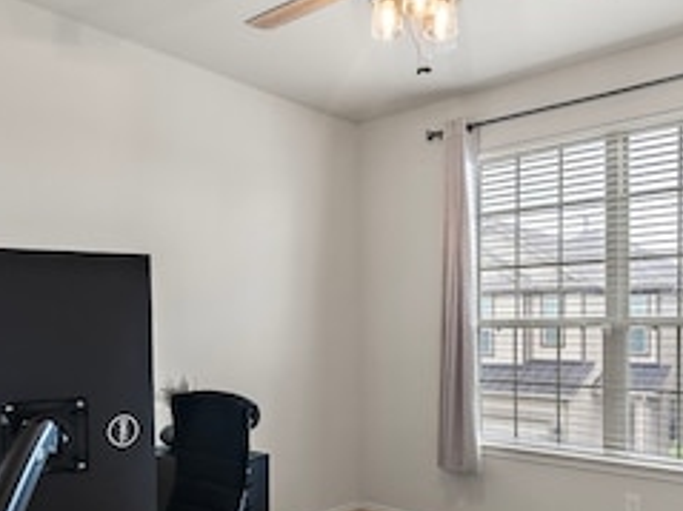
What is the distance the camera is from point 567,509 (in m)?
3.62

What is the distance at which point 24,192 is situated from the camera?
320 centimetres

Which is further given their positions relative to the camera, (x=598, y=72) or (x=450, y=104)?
(x=450, y=104)

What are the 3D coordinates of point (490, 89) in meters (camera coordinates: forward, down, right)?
(4.25, -1.00, 0.93)

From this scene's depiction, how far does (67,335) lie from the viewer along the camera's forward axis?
3.80ft

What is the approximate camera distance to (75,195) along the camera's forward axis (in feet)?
11.1

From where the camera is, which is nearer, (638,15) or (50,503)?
(50,503)

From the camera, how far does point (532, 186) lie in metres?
4.04

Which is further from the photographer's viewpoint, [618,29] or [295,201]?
[295,201]

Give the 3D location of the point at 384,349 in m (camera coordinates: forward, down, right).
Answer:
(4.63, 0.68, 0.31)

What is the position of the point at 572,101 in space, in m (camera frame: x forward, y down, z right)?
(3.83, -0.84, 1.31)

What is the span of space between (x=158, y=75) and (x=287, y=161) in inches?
39.4

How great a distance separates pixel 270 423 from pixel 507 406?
1.47 m

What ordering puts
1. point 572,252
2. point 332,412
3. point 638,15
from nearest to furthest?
point 638,15
point 572,252
point 332,412

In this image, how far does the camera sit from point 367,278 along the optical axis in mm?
4812

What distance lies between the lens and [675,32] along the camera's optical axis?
344 cm

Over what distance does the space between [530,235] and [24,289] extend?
3335 millimetres

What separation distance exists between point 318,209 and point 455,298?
45.6 inches

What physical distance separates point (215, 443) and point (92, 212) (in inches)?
65.3

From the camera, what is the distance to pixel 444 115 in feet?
14.6

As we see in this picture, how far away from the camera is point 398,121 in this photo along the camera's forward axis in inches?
185

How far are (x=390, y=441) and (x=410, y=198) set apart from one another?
165cm

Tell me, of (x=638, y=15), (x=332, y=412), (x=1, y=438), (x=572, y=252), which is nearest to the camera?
(x=1, y=438)
